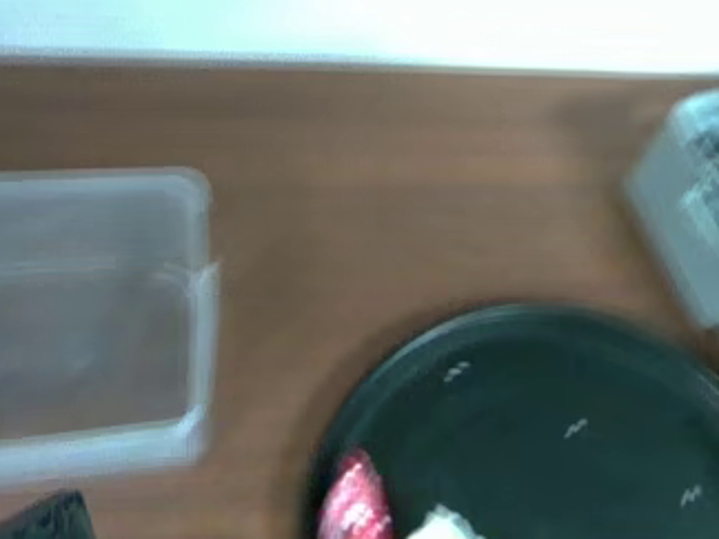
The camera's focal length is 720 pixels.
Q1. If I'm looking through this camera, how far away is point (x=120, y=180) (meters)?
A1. That's 0.51 meters.

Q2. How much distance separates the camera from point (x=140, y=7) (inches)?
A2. 26 inches or so.

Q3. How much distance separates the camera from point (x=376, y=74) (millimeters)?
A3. The depth is 704 millimeters.

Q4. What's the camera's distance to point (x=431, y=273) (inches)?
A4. It's about 23 inches away.

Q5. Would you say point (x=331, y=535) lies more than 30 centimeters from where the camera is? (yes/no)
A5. yes

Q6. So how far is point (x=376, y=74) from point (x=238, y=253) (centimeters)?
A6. About 24 centimeters, straight-line.

